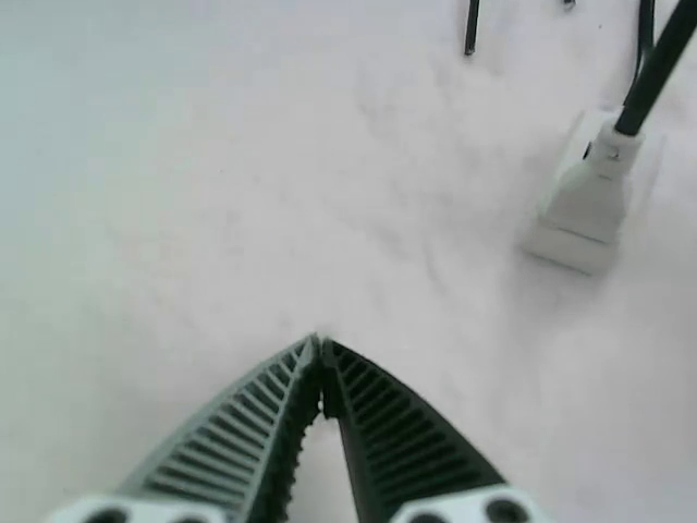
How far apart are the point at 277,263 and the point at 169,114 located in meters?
0.103

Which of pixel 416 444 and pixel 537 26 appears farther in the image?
pixel 537 26

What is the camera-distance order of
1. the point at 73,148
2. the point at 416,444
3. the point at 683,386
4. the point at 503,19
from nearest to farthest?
the point at 416,444 < the point at 683,386 < the point at 503,19 < the point at 73,148

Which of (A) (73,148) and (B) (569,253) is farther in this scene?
(A) (73,148)

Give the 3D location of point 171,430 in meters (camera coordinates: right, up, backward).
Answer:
(-0.065, -0.062, -0.182)

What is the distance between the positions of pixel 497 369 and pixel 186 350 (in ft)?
0.380

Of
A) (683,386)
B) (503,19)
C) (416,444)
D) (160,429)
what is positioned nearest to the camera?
(416,444)

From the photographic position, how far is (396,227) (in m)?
0.187

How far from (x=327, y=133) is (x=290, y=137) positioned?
17mm

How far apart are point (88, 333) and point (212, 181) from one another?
8.3 cm

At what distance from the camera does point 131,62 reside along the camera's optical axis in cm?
26.1

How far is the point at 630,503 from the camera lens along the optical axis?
139 mm

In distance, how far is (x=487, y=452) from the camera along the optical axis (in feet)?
0.500

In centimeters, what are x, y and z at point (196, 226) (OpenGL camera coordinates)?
(-6.5, 1.5, -21.2)

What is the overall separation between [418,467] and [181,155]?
18.9cm

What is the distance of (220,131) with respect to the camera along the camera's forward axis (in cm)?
22.8

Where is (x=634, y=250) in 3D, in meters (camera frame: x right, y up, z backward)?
(0.094, 0.004, -0.162)

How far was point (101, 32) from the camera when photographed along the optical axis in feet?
0.909

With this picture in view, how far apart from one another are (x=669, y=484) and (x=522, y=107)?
136mm

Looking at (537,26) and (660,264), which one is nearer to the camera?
(660,264)

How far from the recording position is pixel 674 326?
0.151 meters

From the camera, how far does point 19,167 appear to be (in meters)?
0.256

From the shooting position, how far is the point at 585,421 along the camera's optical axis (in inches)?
5.85
